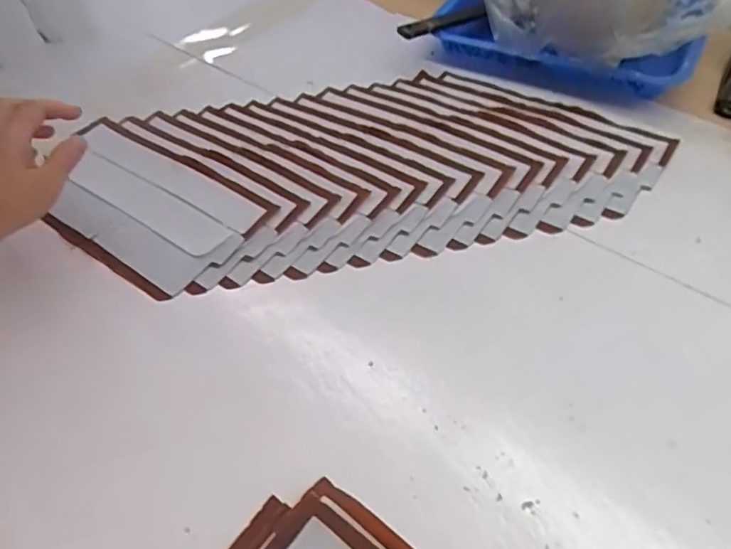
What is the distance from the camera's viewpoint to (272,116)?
593mm

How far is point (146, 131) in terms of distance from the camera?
572mm

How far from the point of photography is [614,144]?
20.33 inches

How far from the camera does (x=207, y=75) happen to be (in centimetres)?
70.4

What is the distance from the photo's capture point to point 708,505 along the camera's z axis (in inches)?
12.58

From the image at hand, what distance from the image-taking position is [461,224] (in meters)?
0.468

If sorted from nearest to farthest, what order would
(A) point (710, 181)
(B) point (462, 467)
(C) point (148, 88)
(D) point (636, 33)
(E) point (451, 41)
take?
(B) point (462, 467) → (A) point (710, 181) → (D) point (636, 33) → (E) point (451, 41) → (C) point (148, 88)

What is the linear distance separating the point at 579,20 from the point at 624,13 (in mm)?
40

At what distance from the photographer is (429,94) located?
1.916ft

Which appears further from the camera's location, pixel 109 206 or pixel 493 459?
pixel 109 206

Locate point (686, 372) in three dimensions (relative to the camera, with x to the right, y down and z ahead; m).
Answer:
(0.216, 0.066, 0.372)

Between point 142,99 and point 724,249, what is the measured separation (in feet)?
2.287

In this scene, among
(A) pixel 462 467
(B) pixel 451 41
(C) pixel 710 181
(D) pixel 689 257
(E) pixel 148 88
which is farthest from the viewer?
(E) pixel 148 88

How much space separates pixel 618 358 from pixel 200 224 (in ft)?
1.137

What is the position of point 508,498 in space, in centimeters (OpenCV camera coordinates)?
(8.4, 13.3, 32.8)

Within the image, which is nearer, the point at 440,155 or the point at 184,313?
the point at 184,313

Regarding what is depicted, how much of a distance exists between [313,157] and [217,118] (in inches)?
5.17

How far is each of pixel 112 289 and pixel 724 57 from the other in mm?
642

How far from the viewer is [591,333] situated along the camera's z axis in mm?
396

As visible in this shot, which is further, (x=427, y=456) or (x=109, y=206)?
(x=109, y=206)

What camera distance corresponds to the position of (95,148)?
1.863ft

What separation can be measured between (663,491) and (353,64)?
0.714 m

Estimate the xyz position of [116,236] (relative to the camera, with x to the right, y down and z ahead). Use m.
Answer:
(-0.218, -0.033, 0.486)
